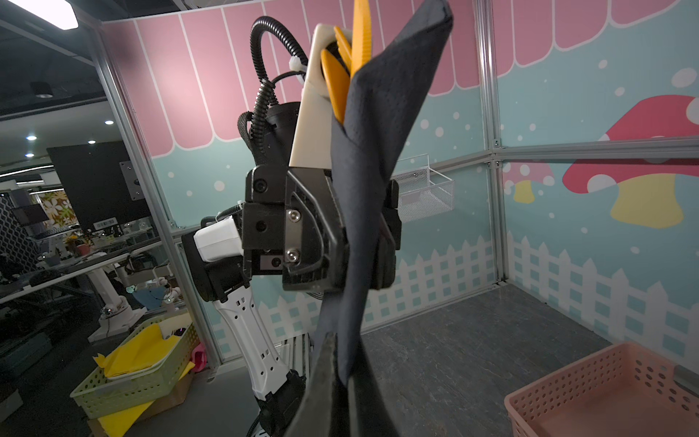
The spot at pixel (x=252, y=143) lies at a distance from the pink basket at (x=605, y=389) of about seventy-three centimetres.
Measured from the camera, the spot at pixel (x=592, y=327) is sixty-three centimetres away.
Between the spot at pixel (x=252, y=143) and the spot at pixel (x=107, y=378), the greater distance from the camera belongs to the spot at pixel (x=107, y=378).
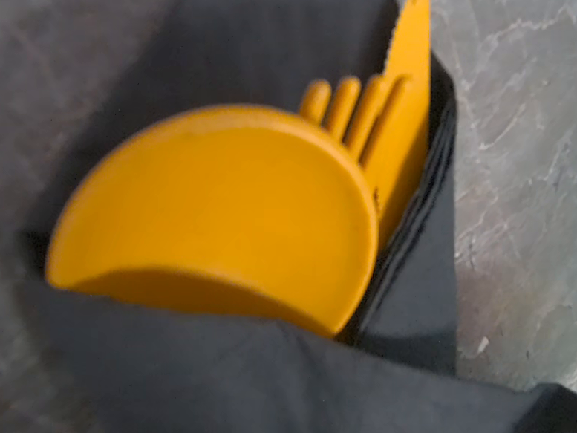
The spot at pixel (x=386, y=4) lies at a distance from the spot at pixel (x=392, y=301) of about five centimetres.
Measured from the camera, the spoon at (x=217, y=215) is six centimetres away.
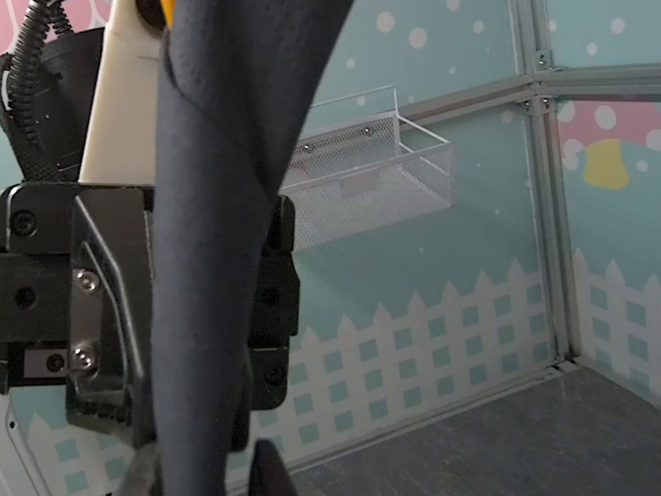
The spot at pixel (x=207, y=495) lies at a distance from the spot at pixel (x=647, y=482) of about seventy-nine centimetres.
Measured from the camera, the spot at pixel (x=647, y=482) is seventy-five centimetres away.
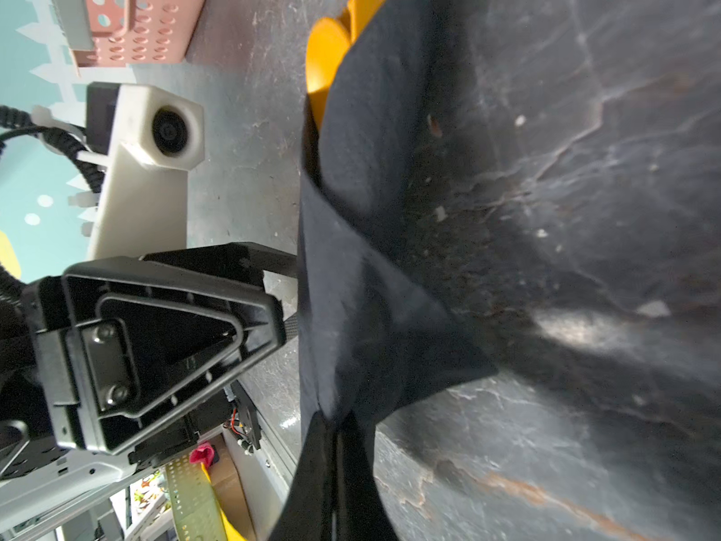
The spot at pixel (x=279, y=313) lies at a distance from the spot at pixel (x=112, y=412) of about seven centimetres.
Measured from the camera, the spot at pixel (x=112, y=412) is ten centimetres away.
